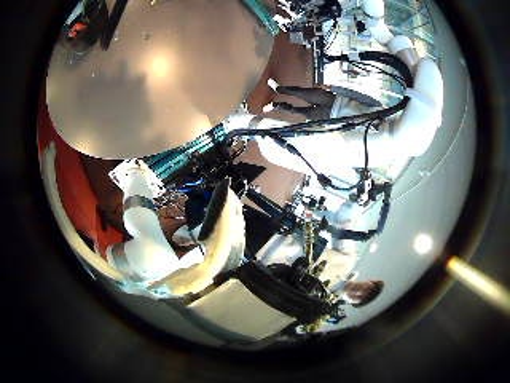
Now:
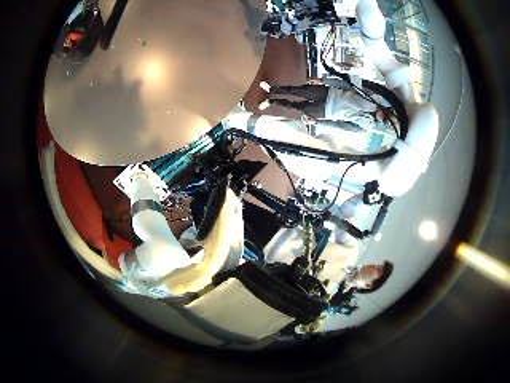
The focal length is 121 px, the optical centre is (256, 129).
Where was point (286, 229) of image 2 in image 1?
[280, 235]
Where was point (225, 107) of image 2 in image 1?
[229, 106]
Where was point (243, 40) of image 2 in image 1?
[250, 40]
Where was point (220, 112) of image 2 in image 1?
[223, 111]
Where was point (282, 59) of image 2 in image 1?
[289, 64]
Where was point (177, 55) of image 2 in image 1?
[182, 50]
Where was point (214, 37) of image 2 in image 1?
[220, 35]
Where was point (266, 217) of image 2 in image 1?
[264, 221]
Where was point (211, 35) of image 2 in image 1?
[217, 33]
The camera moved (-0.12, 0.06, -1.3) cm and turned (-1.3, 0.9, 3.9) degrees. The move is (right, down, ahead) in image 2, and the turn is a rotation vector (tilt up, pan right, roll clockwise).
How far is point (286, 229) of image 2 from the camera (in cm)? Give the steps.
In image 1: (280, 235)
Lens distortion: too large to triangulate
Estimated depth ≈ 55.8 cm
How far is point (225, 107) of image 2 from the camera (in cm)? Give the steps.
In image 1: (229, 106)
Lens distortion: small
Corrected for the turn = (229, 106) rotated by (1.3, -0.9, -3.9) degrees = (225, 105)
Disparity in y = 105 - 107 = -2 px, too small to triangulate
Estimated depth ≈ 40.4 cm
